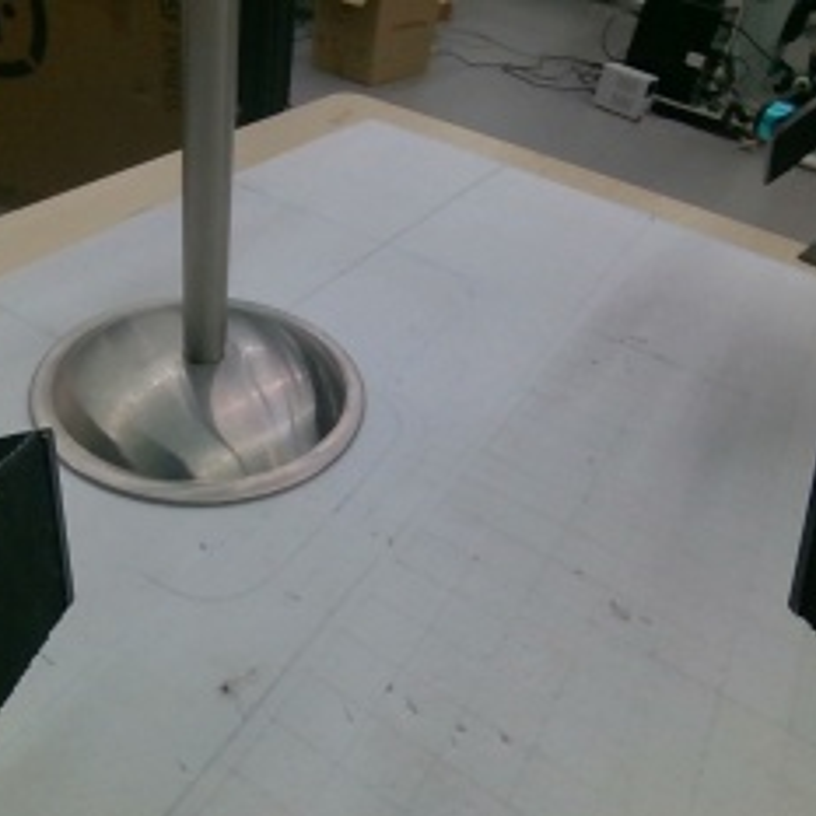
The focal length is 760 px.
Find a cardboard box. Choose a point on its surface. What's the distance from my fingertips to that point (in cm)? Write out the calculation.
Where the fingertips would meet: pixel (419, 470), depth ≈ 11.4 cm
Cardboard box: pixel (355, 50), depth ≈ 270.8 cm
Forward = object depth - fingertip depth = 270.8 - 11.4 = 259.4 cm
Right of the fingertips ≈ -0.6 cm
Down from the fingertips ≈ -132.9 cm
Distance = √(forward² + right² + down²) = √(259.4² + (-0.6)² + (-132.9)²) = 291.5 cm
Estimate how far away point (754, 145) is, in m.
2.801
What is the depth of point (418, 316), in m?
0.421
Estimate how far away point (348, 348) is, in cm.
38.9
